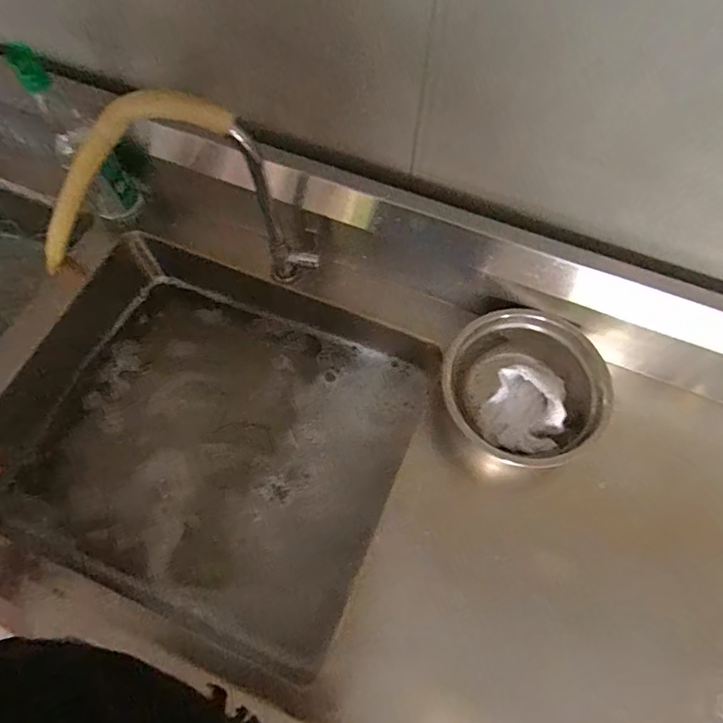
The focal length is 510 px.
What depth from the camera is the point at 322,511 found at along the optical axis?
0.70 meters

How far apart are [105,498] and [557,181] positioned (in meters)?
0.70

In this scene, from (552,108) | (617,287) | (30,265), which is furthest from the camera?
(30,265)

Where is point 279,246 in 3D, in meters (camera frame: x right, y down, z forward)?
(-0.110, -0.154, 0.680)

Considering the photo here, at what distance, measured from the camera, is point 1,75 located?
726 mm

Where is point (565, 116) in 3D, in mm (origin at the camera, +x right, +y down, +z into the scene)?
(202, -244, 504)

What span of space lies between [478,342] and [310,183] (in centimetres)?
29.1

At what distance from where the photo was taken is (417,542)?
590mm

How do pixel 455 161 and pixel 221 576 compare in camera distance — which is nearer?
pixel 455 161

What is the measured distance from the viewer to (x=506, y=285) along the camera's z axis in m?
0.63

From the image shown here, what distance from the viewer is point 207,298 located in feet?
2.76

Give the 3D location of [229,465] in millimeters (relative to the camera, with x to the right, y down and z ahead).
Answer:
(-190, 150, 731)

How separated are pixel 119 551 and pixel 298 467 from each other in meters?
0.26

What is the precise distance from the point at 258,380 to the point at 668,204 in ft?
1.88

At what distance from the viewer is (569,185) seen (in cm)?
55.9

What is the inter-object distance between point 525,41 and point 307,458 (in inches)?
22.10

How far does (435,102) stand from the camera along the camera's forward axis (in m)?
0.53

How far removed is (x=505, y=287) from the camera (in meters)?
0.63

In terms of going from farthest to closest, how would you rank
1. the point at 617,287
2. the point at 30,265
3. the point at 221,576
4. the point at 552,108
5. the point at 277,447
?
the point at 30,265 → the point at 277,447 → the point at 221,576 → the point at 617,287 → the point at 552,108

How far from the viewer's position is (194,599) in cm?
65.4

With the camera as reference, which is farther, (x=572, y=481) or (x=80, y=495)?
(x=80, y=495)

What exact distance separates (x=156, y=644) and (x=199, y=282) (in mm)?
562

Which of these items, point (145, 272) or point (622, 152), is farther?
point (145, 272)
